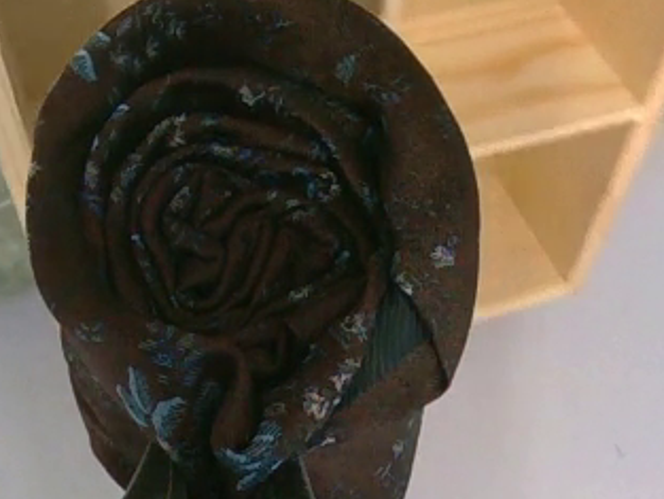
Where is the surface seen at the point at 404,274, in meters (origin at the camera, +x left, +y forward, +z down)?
(-0.010, 0.127, 0.004)

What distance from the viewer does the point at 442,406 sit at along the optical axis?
0.29m

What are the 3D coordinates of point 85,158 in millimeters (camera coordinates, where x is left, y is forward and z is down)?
(36, 133, -13)

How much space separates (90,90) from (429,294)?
0.06m

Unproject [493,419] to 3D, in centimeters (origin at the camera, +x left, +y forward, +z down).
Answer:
(-5.0, 29.2, 5.4)

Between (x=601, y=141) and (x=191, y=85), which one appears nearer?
(x=191, y=85)

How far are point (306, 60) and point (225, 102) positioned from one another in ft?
0.04

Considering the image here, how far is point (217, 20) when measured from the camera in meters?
0.13

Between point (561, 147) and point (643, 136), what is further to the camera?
point (561, 147)

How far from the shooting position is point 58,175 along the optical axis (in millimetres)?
133

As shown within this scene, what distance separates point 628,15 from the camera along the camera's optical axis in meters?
0.24

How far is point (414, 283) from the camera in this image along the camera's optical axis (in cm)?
12.7

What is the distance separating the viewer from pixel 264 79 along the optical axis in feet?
0.43

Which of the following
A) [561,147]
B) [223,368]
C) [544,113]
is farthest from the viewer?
[561,147]

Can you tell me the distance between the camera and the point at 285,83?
131 mm

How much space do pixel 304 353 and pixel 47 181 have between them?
4.5 cm

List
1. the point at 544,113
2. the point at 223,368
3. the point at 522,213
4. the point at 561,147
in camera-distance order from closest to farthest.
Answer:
1. the point at 223,368
2. the point at 544,113
3. the point at 561,147
4. the point at 522,213

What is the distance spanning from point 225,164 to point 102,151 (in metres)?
0.02

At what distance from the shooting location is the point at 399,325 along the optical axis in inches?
4.97

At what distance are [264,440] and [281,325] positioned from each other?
16mm

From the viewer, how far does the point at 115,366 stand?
0.409ft

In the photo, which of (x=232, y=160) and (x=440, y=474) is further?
(x=440, y=474)

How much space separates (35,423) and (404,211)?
0.20 m
